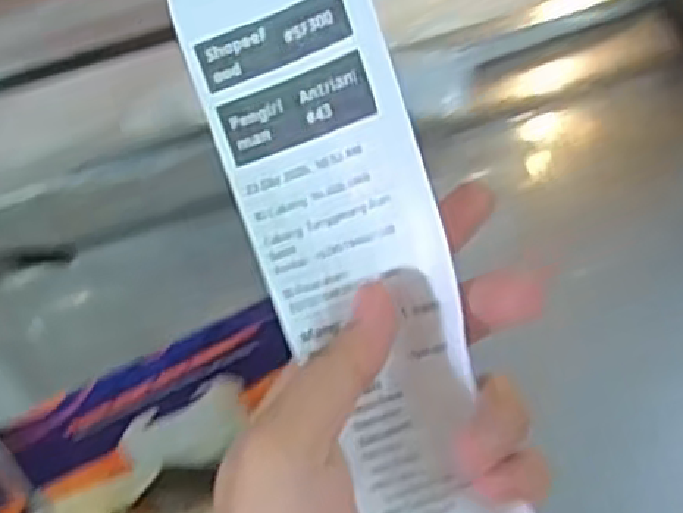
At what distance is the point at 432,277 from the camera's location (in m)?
0.28

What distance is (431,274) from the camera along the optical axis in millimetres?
280

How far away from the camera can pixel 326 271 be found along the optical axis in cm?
28.8

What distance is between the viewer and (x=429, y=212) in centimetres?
27.7

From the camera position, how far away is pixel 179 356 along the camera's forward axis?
0.47 meters

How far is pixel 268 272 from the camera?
0.935 ft

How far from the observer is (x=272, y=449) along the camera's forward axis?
0.25m

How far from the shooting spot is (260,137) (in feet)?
0.94

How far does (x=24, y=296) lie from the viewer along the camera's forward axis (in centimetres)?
65.4
